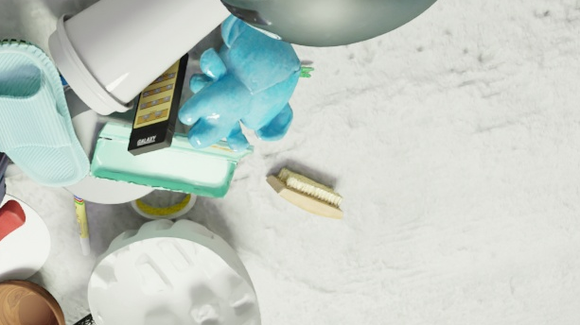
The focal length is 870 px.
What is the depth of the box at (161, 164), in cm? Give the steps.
Edges: (94, 144), (233, 175)
Physical size across the view ~ 18.0 cm
Size in the image = sqrt((233 - 94)**2 + (175 - 144)**2) = 142 px
Distance = focal length * physical size / size in the image = 870 * 18.0 / 142 = 110.3 cm
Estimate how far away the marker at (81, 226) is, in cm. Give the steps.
Edges: (78, 197), (87, 256)
Physical size across the view ~ 8.8 cm
Size in the image = sqrt((87 - 78)**2 + (256 - 197)**2) = 60 px
Distance = focal length * physical size / size in the image = 870 * 8.8 / 60 = 127.6 cm
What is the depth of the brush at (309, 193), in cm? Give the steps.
Edges: (266, 176), (342, 212)
Physical size across the view ~ 12.0 cm
Size in the image = sqrt((342 - 266)**2 + (212 - 176)**2) = 84 px
Distance = focal length * physical size / size in the image = 870 * 12.0 / 84 = 124.3 cm
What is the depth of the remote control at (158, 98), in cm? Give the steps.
Edges: (184, 55), (163, 148)
Physical size across the view ~ 11.2 cm
Size in the image = sqrt((184 - 163)**2 + (148 - 55)**2) = 95 px
Distance = focal length * physical size / size in the image = 870 * 11.2 / 95 = 102.6 cm
